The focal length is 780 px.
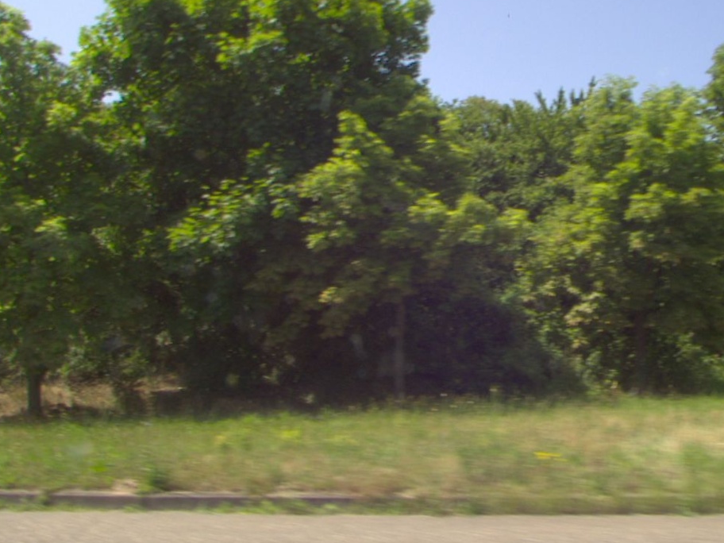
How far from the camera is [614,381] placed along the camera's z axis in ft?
60.2

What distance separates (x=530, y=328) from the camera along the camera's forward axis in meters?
20.3

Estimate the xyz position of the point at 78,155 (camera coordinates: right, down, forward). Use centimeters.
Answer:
(-570, -224, 1720)

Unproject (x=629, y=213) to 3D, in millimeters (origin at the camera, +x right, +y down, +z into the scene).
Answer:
(6089, -1308, 17285)

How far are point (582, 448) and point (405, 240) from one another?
662cm

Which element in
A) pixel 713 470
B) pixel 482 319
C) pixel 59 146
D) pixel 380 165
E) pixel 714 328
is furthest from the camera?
pixel 482 319

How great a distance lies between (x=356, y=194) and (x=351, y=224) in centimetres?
223

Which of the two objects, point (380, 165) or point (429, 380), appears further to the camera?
point (429, 380)

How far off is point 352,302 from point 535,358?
667 cm

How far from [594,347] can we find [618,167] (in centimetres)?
653

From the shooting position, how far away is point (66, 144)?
15718 mm

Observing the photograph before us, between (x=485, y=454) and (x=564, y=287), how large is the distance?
40.5 feet

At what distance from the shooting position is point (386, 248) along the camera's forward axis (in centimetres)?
1385

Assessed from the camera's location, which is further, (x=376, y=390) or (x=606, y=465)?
(x=376, y=390)

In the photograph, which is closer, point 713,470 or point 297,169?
point 713,470

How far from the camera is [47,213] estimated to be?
52.8ft

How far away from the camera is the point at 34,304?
14.3 metres

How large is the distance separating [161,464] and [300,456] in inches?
57.6

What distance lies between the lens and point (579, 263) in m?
20.5

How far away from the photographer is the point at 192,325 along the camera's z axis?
16.5m

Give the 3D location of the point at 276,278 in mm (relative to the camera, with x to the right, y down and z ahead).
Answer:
(-1520, 130, 14713)

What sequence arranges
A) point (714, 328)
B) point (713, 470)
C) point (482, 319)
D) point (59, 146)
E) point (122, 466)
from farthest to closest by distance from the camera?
1. point (482, 319)
2. point (714, 328)
3. point (59, 146)
4. point (122, 466)
5. point (713, 470)

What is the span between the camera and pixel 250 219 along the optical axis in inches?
566
